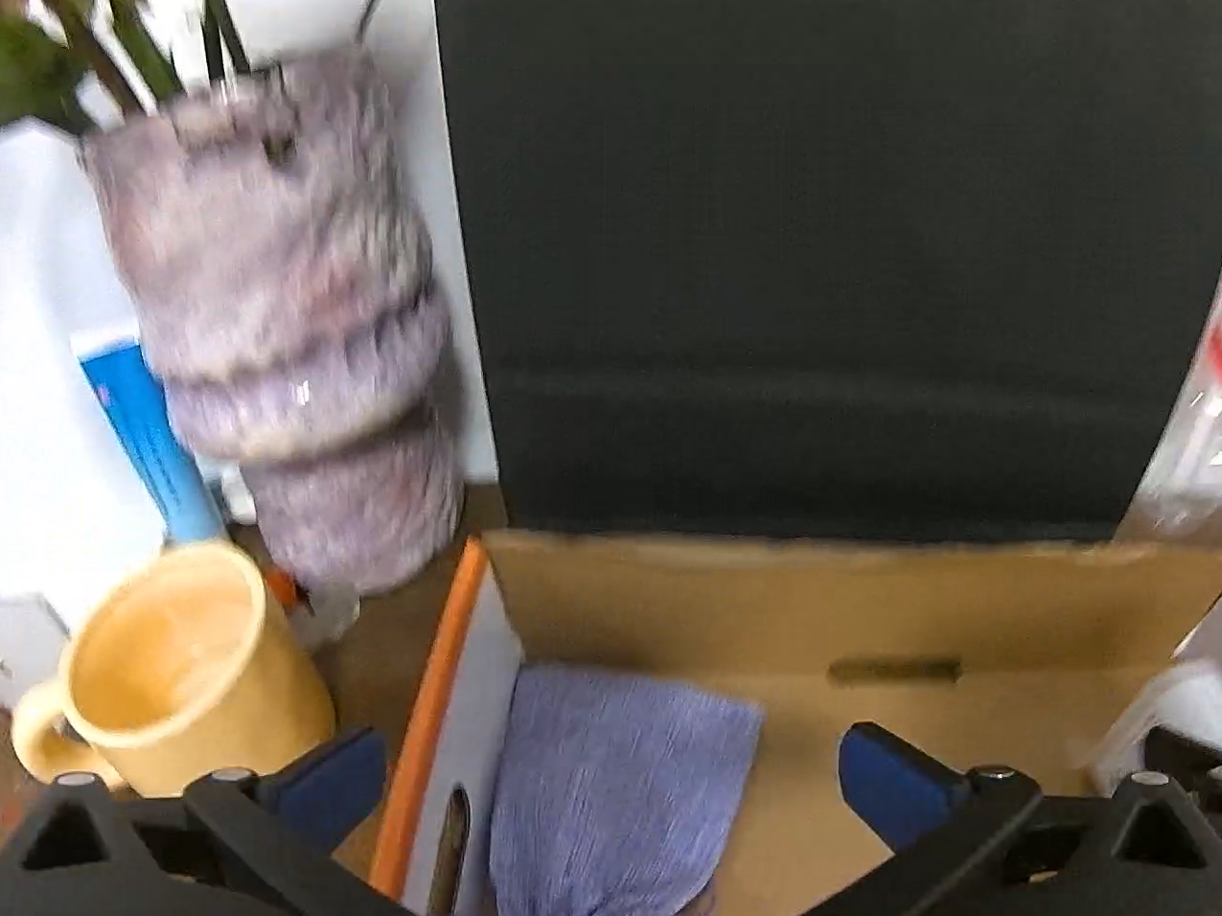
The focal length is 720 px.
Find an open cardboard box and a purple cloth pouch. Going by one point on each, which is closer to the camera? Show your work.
Open cardboard box: pixel (889, 621), depth ≈ 25.7 cm
Purple cloth pouch: pixel (621, 793), depth ≈ 23.3 cm
Comparison: 23.3 < 25.7
Closer: purple cloth pouch
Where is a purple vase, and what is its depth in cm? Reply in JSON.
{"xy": [286, 322], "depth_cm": 22.0}
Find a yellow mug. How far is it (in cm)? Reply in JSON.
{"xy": [180, 669], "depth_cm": 26.1}
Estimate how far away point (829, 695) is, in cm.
27.5
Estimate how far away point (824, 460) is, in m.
0.236
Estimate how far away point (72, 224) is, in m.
0.302
